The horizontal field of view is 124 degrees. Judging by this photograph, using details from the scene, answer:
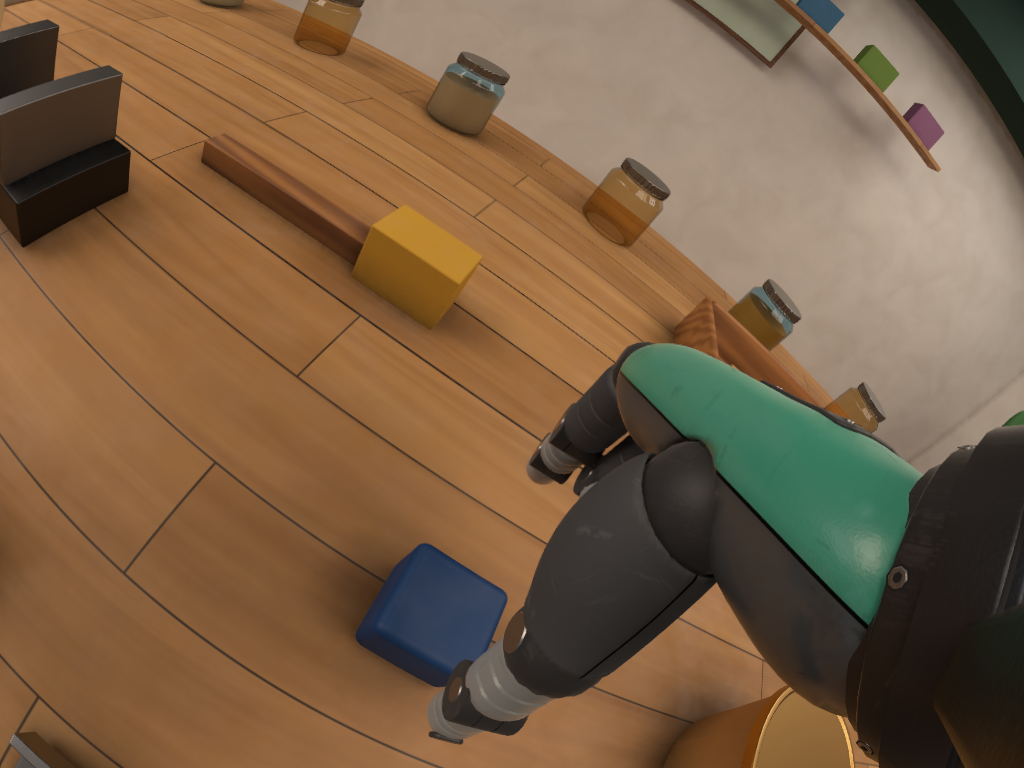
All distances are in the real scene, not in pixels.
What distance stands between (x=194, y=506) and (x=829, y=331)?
377.8 centimetres

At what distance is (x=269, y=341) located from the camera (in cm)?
31.6

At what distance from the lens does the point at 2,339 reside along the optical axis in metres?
0.184

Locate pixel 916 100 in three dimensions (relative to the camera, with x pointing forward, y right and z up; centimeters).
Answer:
(181.4, 256.1, 179.5)

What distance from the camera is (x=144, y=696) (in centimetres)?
14.6

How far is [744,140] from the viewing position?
2.443 metres

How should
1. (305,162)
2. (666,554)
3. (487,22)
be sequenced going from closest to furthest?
(666,554)
(305,162)
(487,22)

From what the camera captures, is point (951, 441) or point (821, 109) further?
point (951, 441)

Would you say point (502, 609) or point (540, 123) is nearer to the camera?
point (502, 609)

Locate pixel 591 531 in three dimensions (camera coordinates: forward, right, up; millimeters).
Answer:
(97, 17, -32)

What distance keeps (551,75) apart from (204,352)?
3.035 metres

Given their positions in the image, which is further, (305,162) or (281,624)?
(305,162)

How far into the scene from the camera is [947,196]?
205.8 centimetres

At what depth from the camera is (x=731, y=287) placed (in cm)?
305.5

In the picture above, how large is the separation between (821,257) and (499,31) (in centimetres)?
262.7

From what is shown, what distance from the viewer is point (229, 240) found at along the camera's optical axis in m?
0.347

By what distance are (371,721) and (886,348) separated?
13.173ft

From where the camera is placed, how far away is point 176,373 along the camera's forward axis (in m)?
0.259

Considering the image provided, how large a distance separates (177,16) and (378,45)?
2.722m

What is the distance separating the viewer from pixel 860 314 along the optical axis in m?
2.800

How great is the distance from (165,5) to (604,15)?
255.3 cm

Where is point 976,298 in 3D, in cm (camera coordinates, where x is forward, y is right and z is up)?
(231.8, 354.6, 65.3)

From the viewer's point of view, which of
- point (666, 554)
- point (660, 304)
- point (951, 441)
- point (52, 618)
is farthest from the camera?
point (951, 441)
